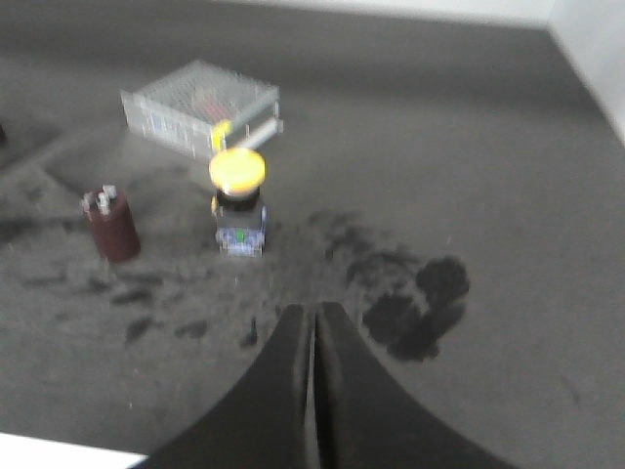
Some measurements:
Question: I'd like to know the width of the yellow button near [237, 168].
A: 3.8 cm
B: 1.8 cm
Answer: A: 3.8 cm

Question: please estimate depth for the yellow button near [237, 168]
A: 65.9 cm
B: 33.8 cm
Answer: B: 33.8 cm

